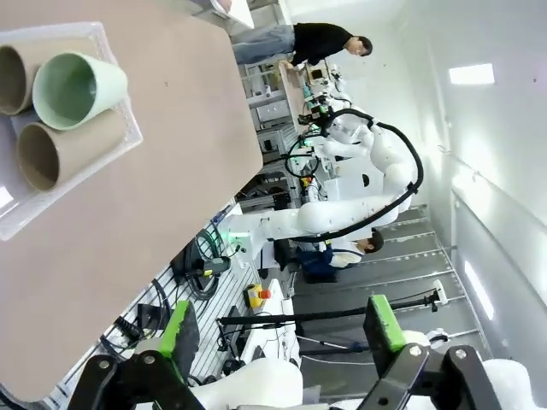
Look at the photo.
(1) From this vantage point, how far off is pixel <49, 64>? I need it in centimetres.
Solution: The depth is 24.2 cm.
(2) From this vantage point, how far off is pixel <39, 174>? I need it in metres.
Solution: 0.315 m from the camera.
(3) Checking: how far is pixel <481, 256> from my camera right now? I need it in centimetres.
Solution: Somewhere near 293.0 cm.
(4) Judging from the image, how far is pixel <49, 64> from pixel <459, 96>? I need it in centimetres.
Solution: ~369.1 cm
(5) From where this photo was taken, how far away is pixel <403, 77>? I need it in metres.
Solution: Close to 3.958 m.
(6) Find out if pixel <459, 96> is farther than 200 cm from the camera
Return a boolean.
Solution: true
